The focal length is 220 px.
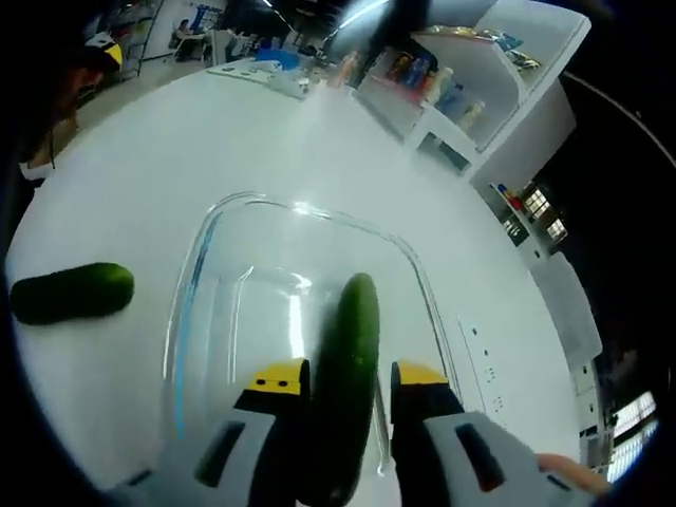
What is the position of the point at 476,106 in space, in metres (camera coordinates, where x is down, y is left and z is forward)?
(-0.611, -0.525, 0.659)

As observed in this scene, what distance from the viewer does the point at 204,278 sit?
0.435 feet

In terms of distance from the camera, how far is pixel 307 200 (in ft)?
0.78

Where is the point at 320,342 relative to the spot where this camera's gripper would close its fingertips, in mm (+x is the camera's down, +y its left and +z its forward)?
(8, 32, 21)

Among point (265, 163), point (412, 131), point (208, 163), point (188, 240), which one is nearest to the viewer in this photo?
point (188, 240)

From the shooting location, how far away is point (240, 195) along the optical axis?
0.637ft

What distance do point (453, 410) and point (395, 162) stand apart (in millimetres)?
502

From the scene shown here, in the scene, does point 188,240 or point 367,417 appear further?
point 188,240

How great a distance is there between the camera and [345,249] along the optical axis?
0.722 ft

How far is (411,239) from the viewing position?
294 mm

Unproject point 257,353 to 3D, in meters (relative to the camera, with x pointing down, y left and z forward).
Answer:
(0.063, 0.059, 0.123)

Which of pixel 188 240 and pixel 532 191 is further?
pixel 532 191

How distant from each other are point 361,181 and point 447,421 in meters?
0.32

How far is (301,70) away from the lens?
985 millimetres

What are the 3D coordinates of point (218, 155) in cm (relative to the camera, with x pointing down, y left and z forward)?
(-11.6, 15.6, 21.1)

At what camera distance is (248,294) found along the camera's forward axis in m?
0.14

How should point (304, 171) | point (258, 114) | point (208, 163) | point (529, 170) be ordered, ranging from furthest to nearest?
point (529, 170) → point (258, 114) → point (304, 171) → point (208, 163)

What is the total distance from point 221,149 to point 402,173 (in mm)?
360

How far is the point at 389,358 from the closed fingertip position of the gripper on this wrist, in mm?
53

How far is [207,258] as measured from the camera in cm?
14.2

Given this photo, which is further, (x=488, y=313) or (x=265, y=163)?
(x=488, y=313)

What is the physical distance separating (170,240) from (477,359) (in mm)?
335

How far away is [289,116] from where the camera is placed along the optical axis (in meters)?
0.38

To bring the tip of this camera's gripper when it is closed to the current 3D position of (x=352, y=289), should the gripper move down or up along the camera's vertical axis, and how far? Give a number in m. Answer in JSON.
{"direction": "up", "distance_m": 0.030}

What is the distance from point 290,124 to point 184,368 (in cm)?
40.6

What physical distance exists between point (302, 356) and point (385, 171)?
365 millimetres

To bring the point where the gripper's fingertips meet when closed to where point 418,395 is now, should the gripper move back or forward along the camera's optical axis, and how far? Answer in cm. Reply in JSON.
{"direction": "back", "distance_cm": 5.3}
